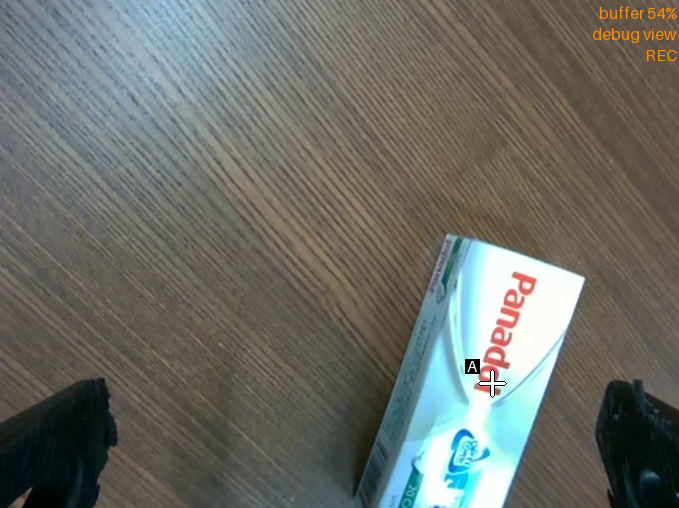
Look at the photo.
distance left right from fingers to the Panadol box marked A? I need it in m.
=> 0.051 meters right.
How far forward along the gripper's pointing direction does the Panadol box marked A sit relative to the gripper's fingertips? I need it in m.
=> 0.076 meters.
